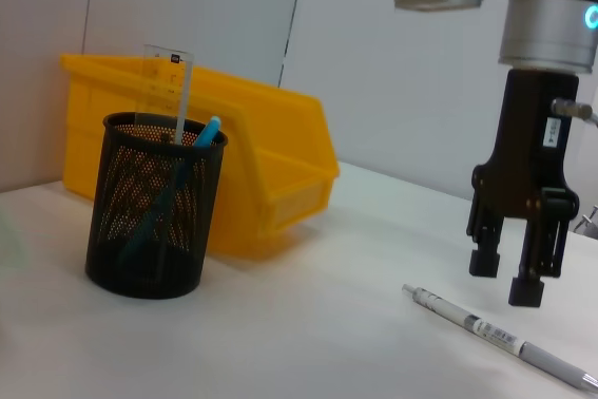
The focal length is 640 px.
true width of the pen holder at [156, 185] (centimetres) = 8
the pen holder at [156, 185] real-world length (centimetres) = 12
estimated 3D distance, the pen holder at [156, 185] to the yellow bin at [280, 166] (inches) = 8
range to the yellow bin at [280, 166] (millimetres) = 591
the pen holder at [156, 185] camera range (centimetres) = 40
